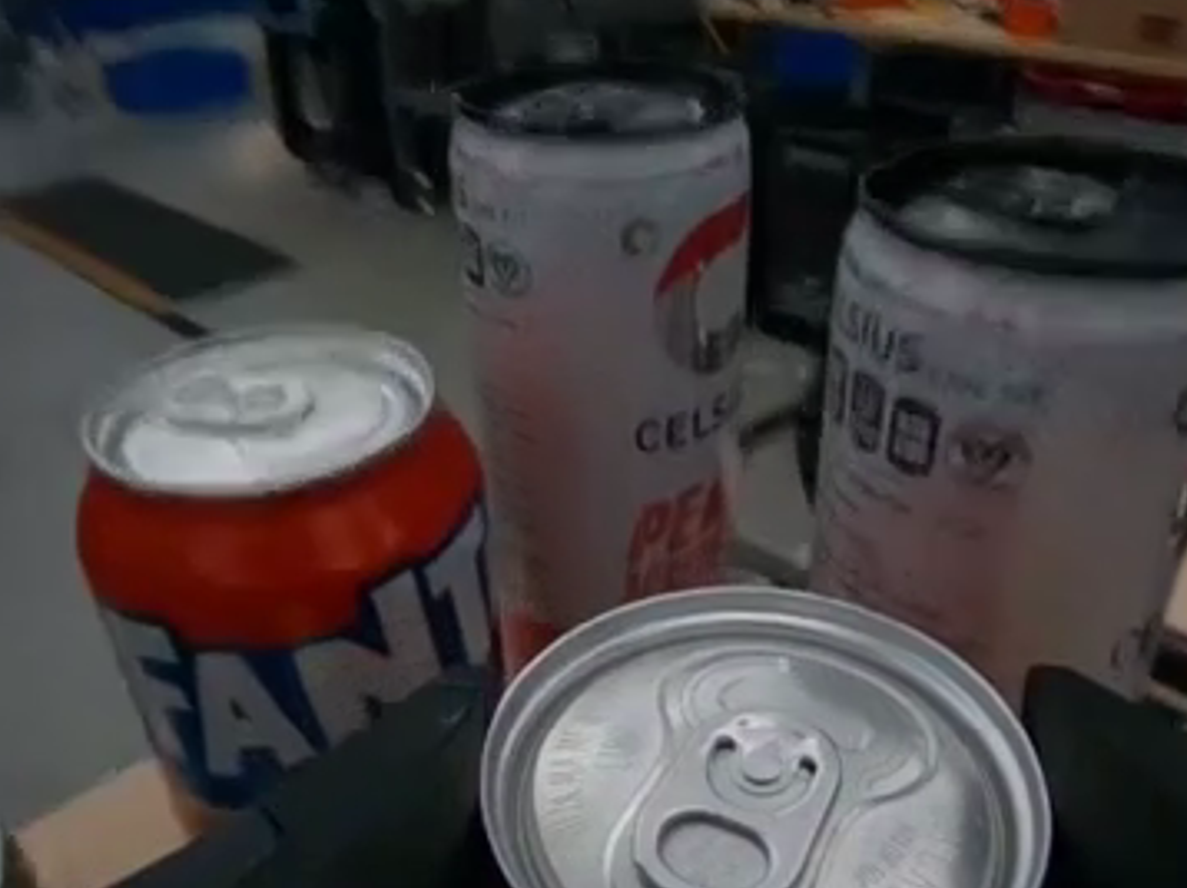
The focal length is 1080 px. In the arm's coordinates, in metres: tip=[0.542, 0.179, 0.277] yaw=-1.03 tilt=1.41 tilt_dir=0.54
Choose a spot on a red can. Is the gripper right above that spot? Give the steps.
Red can: pixel (764, 846)
Where the gripper would land: (753, 726)
Gap right in the image ≈ -0.001 m
Gap up in the image ≈ -0.018 m
Image right, in the arm's axes = (cos(yaw), sin(yaw)) = (cos(-1.03), sin(-1.03)) = (0.515, -0.857)
Image up, in the arm's axes = (-sin(yaw), cos(yaw)) = (0.857, 0.515)
Move = gap right × image right + gap up × image up = -0.001 × (0.515, -0.857) + (-0.018) × (0.857, 0.515) = (-0.016, -0.008) m
New position = tip + move = (0.542, 0.179) + (-0.016, -0.008) = (0.526, 0.171) m
Distance to move = √((-0.016)² + (-0.008)²) = 0.018 m
Lined up (within 0.02 m)? 0.018 < 0.02, so yes
